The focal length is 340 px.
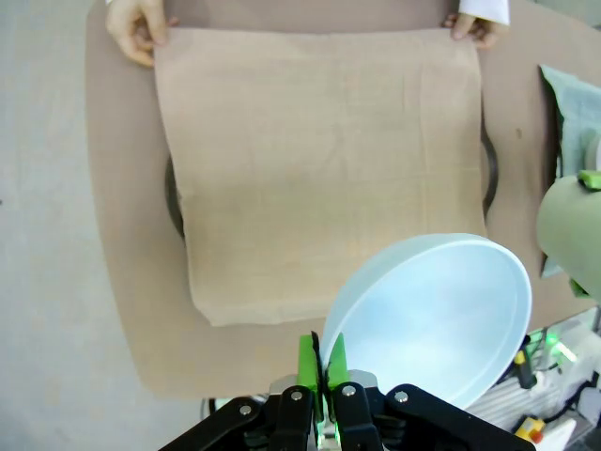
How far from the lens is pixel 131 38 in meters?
0.313

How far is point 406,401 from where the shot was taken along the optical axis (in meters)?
0.088

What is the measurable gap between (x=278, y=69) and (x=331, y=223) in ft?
0.660

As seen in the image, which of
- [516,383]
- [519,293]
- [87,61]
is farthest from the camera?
[516,383]

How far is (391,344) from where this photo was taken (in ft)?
0.522

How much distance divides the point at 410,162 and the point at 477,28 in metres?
0.243

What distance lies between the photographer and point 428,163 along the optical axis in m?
0.443

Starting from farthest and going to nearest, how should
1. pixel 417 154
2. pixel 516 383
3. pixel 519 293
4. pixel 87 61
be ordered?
pixel 516 383
pixel 417 154
pixel 87 61
pixel 519 293

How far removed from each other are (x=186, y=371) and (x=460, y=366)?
390 millimetres

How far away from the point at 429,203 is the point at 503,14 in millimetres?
304

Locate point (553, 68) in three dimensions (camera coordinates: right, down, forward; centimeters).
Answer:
(50.6, -32.1, 46.7)

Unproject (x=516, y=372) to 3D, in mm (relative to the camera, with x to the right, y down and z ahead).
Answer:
(583, 366, 708)

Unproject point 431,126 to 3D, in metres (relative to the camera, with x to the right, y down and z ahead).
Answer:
(0.191, -0.148, 0.433)

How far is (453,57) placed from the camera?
42.1 centimetres

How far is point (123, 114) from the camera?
349 mm

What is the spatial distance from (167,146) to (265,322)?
0.856ft

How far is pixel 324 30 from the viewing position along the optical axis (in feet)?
1.235

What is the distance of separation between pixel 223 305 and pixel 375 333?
29.9 centimetres

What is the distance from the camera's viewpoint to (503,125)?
0.468m

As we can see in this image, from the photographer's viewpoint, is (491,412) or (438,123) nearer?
(438,123)

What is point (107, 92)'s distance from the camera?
1.106ft

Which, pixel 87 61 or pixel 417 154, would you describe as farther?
pixel 417 154

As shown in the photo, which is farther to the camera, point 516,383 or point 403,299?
point 516,383
